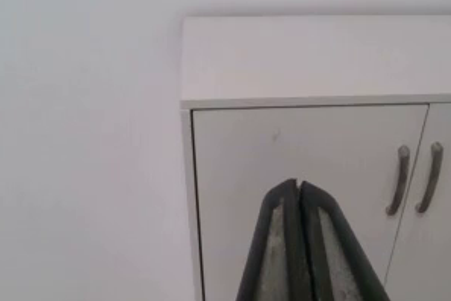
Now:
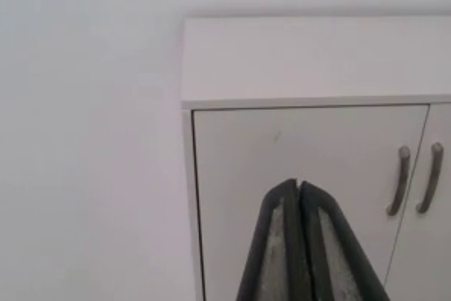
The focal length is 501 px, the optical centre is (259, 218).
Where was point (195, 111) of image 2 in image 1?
[194, 111]
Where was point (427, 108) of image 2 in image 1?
[427, 108]
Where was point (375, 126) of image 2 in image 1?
[375, 126]
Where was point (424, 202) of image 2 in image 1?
[423, 202]
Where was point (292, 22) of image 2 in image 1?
[291, 21]
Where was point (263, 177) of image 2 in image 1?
[263, 177]
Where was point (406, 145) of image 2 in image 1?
[405, 144]
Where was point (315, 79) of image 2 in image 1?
[314, 79]
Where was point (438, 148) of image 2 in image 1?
[437, 147]
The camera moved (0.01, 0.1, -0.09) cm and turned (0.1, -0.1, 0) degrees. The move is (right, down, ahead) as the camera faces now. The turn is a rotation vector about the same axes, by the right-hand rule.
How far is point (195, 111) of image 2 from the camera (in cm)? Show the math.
In image 1: (194, 111)
Lens distortion: small
Corrected for the turn = (194, 111) rotated by (-0.1, 0.1, 0) degrees = (195, 112)
Shift in y = 112 - 111 = 1 px, too small to triangulate
Estimated depth ≈ 45.1 cm
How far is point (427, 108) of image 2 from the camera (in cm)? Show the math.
In image 1: (427, 108)
Lens distortion: small
Corrected for the turn = (427, 108) rotated by (-0.1, 0.1, 0) degrees = (428, 109)
Shift in x = 428 - 427 = 1 px, too small to triangulate
Estimated depth ≈ 49.2 cm
